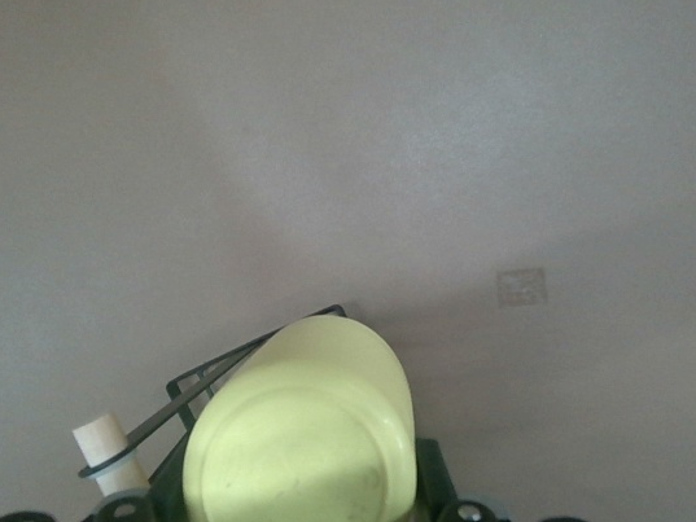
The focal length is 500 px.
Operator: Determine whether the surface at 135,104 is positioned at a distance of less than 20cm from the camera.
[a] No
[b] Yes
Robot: a
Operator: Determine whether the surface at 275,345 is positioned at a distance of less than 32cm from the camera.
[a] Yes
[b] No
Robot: a
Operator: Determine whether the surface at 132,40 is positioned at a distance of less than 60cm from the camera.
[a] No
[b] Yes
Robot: b
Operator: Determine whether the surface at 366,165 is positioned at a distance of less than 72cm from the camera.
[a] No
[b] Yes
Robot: b
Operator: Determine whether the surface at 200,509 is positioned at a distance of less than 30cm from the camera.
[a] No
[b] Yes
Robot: b
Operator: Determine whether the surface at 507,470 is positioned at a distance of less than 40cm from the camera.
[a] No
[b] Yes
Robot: b
